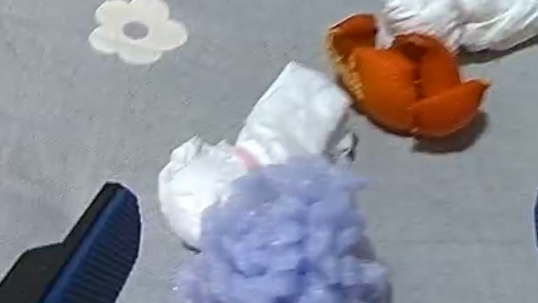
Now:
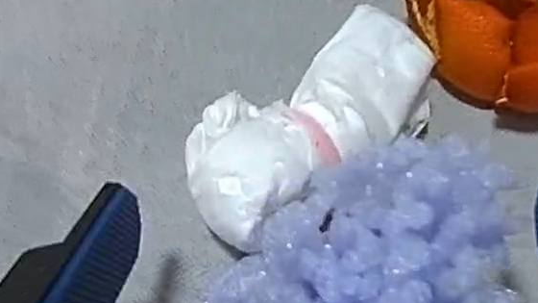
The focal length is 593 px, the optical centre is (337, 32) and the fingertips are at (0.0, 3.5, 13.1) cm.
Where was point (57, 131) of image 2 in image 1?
[65, 174]
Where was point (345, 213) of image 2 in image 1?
[248, 208]
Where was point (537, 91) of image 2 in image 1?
[436, 119]
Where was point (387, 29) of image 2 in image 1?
[309, 80]
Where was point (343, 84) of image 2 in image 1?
[271, 125]
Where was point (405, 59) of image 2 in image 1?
[324, 102]
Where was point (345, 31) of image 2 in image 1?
[277, 84]
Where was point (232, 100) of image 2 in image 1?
[194, 142]
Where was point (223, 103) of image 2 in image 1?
[187, 145]
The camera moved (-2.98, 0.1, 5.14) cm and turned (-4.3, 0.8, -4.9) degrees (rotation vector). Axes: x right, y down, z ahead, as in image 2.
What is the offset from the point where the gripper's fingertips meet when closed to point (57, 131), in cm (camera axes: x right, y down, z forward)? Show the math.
Same point in image 1: (65, 174)
Lens distortion: too large to triangulate
Depth ≈ 16.1 cm
Right of the camera ≈ -8.4 cm
Down from the camera ≈ 2.9 cm
Offset = (right, down, depth) - fingertips = (-8.4, 2.9, 16.1) - (0.0, 3.5, 13.1) = (-8.4, -0.6, 3.0) cm
Between the fingers? no
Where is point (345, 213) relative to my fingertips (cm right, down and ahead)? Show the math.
Same point in image 1: (248, 208)
Lens distortion: small
Without the rotation = (248, 208) rotated by (4.3, -0.8, 4.9) degrees = (229, 153)
Shift in x = 229 - 345 = -116 px
Pixels from centre = 229 - 337 = -108 px
Depth = (focal length * move right - pixels from centre * move ahead) / shift = (593 * (-2.98) - (-108) * 5.14) / (-116) = (-1767.14 - (-555.12)) / (-116) = -1212.02 / (-116) = 10.4 cm
Right of the camera = (x - centre x) * depth / focal length = (345 - 337) * 10.4 / 593 = 0.1 cm
Down from the camera = (y - centre y) * depth / focal length = (213 - 32) * 10.4 / 593 = 3.2 cm
Offset = (right, down, depth) - fingertips = (0.1, 3.2, 10.4) - (0.0, 3.5, 13.1) = (0.1, -0.3, -2.7) cm
Between the fingers? yes
